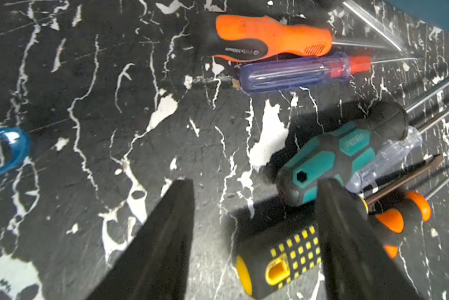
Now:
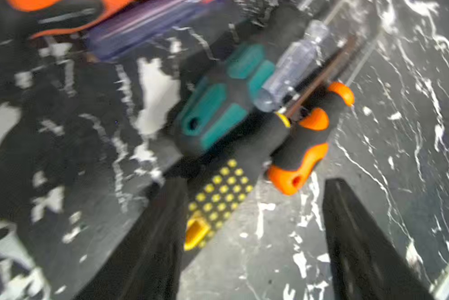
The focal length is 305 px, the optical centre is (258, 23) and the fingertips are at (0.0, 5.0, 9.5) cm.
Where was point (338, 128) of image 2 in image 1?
[405, 238]
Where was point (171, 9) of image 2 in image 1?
[306, 72]
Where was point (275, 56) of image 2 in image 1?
[377, 147]
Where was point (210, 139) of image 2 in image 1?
[309, 196]
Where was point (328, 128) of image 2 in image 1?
[401, 234]
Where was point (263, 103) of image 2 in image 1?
[353, 183]
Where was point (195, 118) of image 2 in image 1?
[303, 173]
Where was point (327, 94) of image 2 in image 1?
[405, 200]
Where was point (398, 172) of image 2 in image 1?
out of view
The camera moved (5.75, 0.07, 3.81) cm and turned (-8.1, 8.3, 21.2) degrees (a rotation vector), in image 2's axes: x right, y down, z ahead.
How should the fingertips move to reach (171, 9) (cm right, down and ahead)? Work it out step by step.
In image 1: (306, 72)
Lens distortion: small
Corrected for the turn = (306, 72) rotated by (8.1, -8.3, -21.2) degrees = (268, 17)
Parallax in x = 268 - 171 = 97 px
Pixels from centre = 268 - 258 = 10 px
Depth = (focal length * move right - pixels from centre * move ahead) / parallax = (305 * 5.75 - 10 * 3.81) / 97 = (1753.75 - 38.1) / 97 = 1715.65 / 97 = 17.7 cm
Right of the camera = (x - centre x) * depth / focal length = (171 - 258) * 17.7 / 305 = -5.0 cm
Down from the camera = (y - centre y) * depth / focal length = (9 - 23) * 17.7 / 305 = -0.8 cm
From the fingertips = (right, down, depth) - fingertips = (-5.0, -0.8, 17.7) - (0.0, 5.0, 9.5) = (-5.0, -5.8, 8.2) cm
Is that point where the fingertips would close? no
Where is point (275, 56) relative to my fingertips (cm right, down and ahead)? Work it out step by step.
In image 1: (377, 147)
Lens distortion: small
Corrected for the turn = (377, 147) rotated by (8.1, -8.3, -21.2) degrees = (352, 57)
Parallax in x = 352 - 275 = 77 px
Pixels from centre = 352 - 258 = 94 px
Depth = (focal length * move right - pixels from centre * move ahead) / parallax = (305 * 5.75 - 94 * 3.81) / 77 = (1753.75 - 358.14) / 77 = 1395.61 / 77 = 18.1 cm
Right of the camera = (x - centre x) * depth / focal length = (275 - 258) * 18.1 / 305 = 1.0 cm
Down from the camera = (y - centre y) * depth / focal length = (56 - 23) * 18.1 / 305 = 2.0 cm
From the fingertips = (right, down, depth) - fingertips = (1.0, 2.0, 18.1) - (0.0, 5.0, 9.5) = (1.0, -3.0, 8.6) cm
Is that point where the fingertips would close? no
